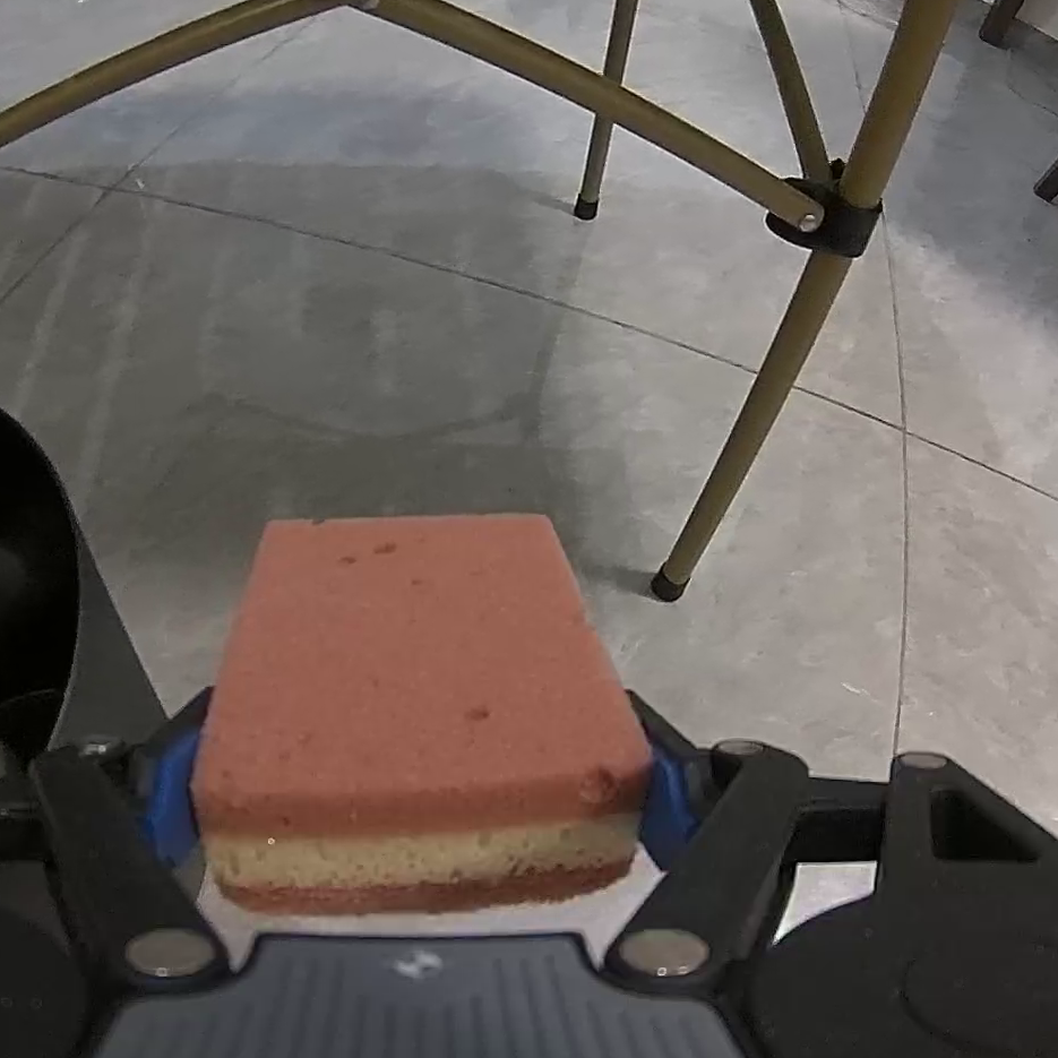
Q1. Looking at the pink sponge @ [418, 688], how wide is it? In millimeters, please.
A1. 62

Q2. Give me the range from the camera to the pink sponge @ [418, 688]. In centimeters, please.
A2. 12.5

